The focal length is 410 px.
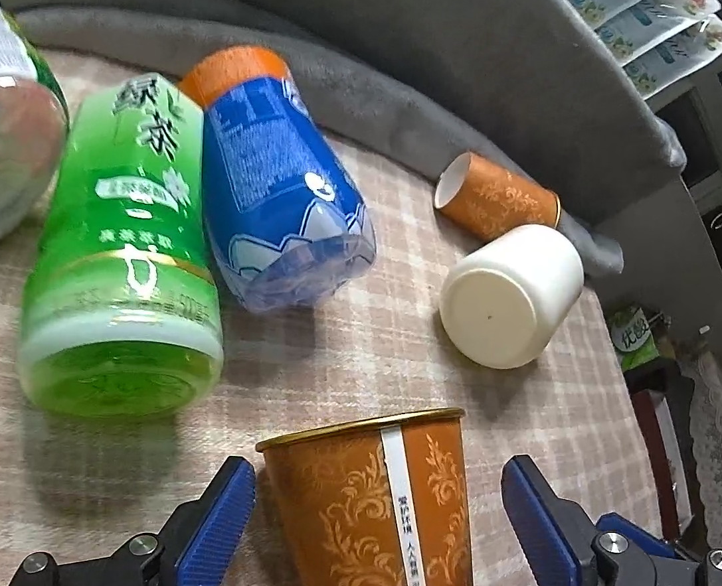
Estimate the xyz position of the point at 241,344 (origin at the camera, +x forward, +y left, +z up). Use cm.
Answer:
(16.4, 5.0, -2.0)

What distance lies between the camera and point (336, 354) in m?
0.189

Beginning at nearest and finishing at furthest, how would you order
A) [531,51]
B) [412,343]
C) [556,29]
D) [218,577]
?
[218,577] < [412,343] < [556,29] < [531,51]

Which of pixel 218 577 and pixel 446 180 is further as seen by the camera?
pixel 446 180

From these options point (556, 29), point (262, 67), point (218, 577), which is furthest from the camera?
point (556, 29)

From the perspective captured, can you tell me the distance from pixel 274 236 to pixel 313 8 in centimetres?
21.1

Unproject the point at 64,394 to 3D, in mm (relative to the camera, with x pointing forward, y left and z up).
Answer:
(91, 85, -25)

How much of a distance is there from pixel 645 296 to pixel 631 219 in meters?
0.269

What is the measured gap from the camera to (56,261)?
8.3cm

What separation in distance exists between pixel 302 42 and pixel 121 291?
230 mm

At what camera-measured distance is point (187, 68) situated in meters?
0.217

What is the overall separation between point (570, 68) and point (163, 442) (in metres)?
0.384

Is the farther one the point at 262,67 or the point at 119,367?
the point at 262,67

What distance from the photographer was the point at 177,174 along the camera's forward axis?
122 mm

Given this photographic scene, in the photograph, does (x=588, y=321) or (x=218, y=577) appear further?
(x=588, y=321)

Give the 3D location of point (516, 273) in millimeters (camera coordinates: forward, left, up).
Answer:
(199, -79, 11)

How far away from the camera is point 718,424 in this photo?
743 mm

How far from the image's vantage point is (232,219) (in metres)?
0.140

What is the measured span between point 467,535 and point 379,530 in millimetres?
35

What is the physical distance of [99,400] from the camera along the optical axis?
105 mm

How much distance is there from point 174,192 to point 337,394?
0.110 meters

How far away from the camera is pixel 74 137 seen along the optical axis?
4.39 inches

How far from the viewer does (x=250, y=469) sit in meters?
0.110
